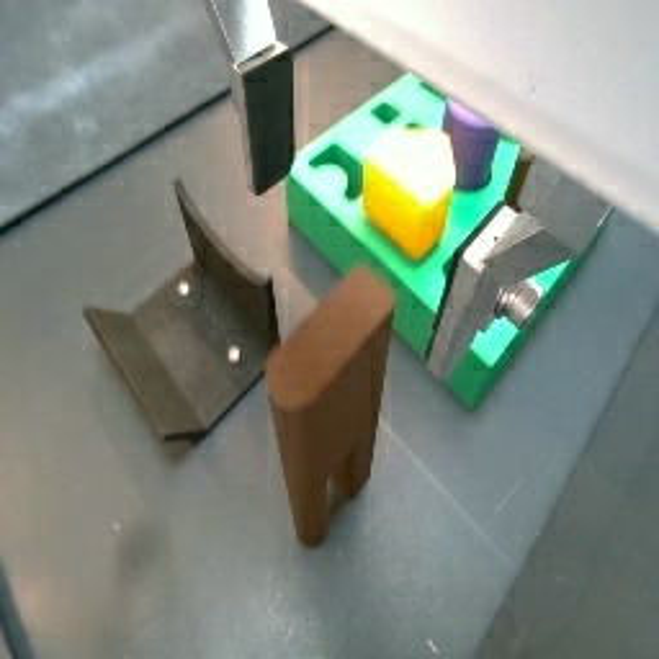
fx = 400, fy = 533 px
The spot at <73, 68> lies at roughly 44.1 cm from the camera.
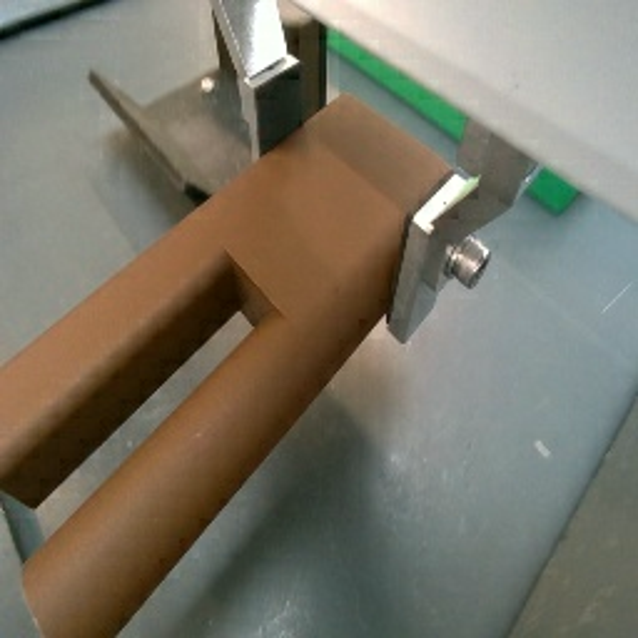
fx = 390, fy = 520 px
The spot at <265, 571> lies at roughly 15.2 cm from the camera.
